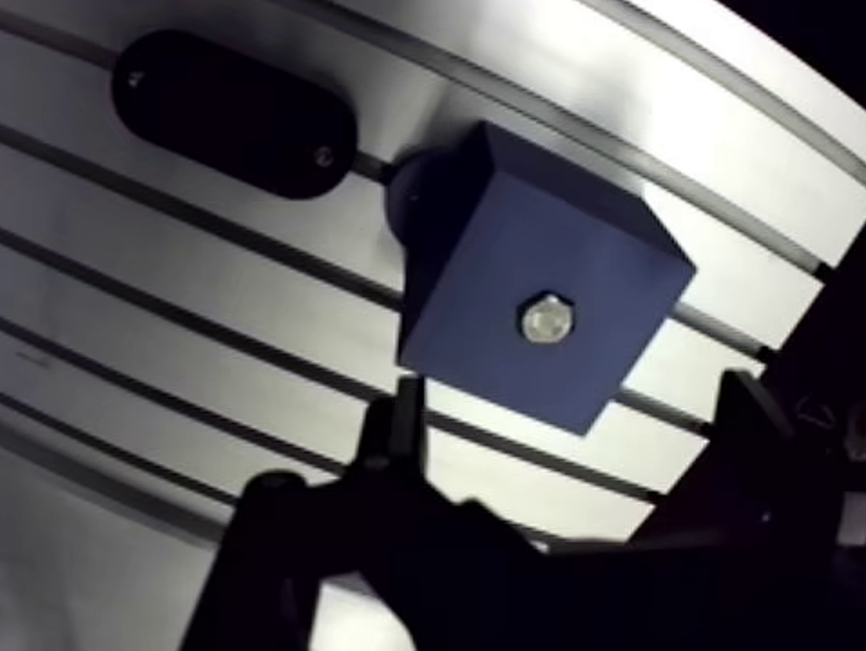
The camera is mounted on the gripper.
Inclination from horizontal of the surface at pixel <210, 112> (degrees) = 6°
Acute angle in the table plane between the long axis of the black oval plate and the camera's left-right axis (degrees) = 26°
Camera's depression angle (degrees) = 61°
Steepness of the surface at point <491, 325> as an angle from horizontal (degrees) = 1°
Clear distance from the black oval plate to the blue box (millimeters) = 28mm
